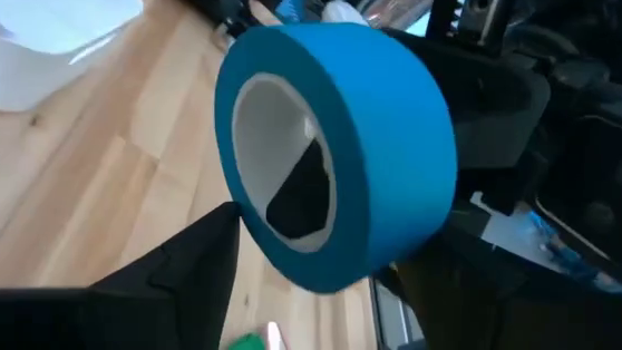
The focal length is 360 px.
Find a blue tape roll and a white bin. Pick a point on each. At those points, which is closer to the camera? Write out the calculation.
Blue tape roll: pixel (357, 81), depth ≈ 6.5 cm
White bin: pixel (30, 8), depth ≈ 32.5 cm
Depths: 6.5 < 32.5
Closer to the camera: blue tape roll
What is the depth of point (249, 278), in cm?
34.9
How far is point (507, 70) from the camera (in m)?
0.102
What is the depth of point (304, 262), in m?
0.087
